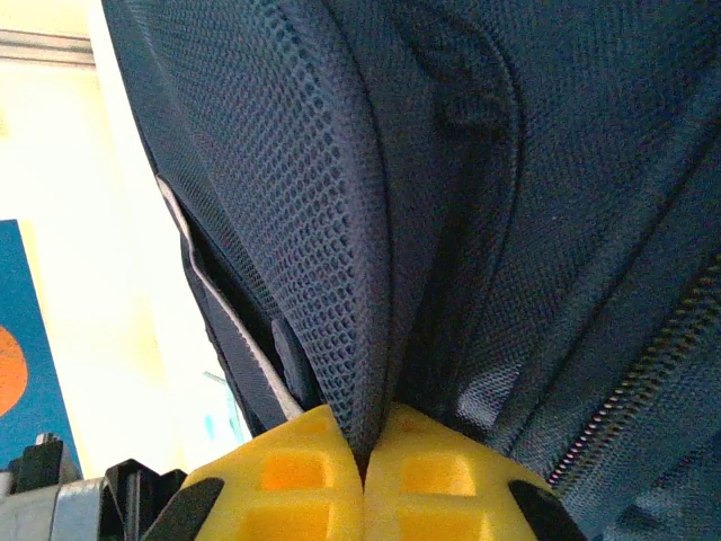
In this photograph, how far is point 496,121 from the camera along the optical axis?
3.04 inches

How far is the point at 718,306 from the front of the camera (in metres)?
0.065

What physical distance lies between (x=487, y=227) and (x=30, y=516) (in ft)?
0.381

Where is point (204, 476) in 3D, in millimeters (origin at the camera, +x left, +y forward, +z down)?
(22, 64, 30)

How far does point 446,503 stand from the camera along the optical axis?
0.059m

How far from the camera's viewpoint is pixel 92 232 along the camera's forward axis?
2.173 ft

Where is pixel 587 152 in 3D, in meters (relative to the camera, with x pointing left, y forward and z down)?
(-0.037, 0.071, -0.019)

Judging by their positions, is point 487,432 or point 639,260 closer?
point 639,260

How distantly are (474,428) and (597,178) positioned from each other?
0.059 metres

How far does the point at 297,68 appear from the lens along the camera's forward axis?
0.063 meters

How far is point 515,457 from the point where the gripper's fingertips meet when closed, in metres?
0.033

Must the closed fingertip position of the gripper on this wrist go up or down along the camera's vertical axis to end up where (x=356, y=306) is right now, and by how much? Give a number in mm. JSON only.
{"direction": "up", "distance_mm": 28}

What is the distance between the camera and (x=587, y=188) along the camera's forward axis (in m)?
0.072

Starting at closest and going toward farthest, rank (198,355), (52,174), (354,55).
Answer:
1. (354,55)
2. (198,355)
3. (52,174)

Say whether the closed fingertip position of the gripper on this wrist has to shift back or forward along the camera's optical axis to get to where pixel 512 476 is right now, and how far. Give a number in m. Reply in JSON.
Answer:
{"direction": "back", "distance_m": 0.030}

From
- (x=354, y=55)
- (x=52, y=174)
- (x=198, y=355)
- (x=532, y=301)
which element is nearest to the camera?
(x=354, y=55)

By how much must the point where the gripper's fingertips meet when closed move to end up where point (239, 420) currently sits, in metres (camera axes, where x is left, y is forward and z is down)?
(0.119, 0.343, 0.115)

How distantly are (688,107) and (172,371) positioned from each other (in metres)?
0.660

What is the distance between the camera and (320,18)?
0.060 metres

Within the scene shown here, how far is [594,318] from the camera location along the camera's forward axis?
7.7 cm

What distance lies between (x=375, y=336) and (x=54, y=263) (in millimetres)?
715

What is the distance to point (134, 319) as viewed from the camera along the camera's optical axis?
691mm

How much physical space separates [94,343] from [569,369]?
727mm

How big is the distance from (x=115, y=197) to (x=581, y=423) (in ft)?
2.439

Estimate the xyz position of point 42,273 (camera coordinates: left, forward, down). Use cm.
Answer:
(45.0, 62.3, 0.4)

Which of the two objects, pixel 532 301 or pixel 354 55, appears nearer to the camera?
pixel 354 55

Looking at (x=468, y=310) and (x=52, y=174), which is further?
(x=52, y=174)
